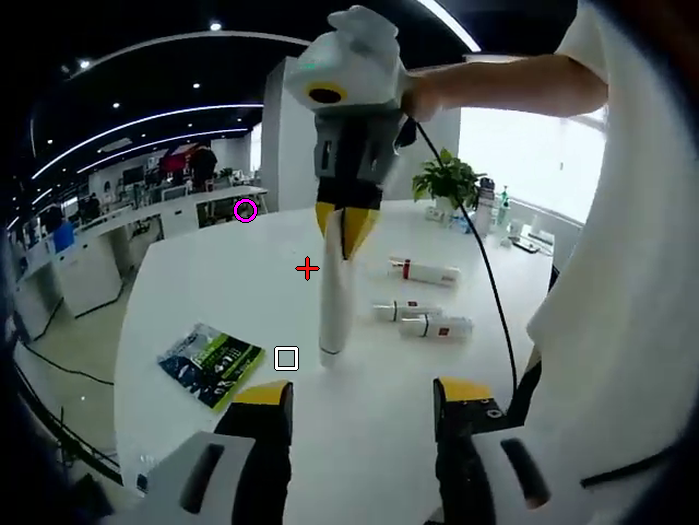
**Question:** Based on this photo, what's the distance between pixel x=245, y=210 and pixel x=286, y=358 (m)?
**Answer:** ~3.473 metres

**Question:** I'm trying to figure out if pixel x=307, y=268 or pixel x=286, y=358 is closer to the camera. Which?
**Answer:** pixel x=286, y=358

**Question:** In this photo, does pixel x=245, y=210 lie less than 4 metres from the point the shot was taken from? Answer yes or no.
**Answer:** yes

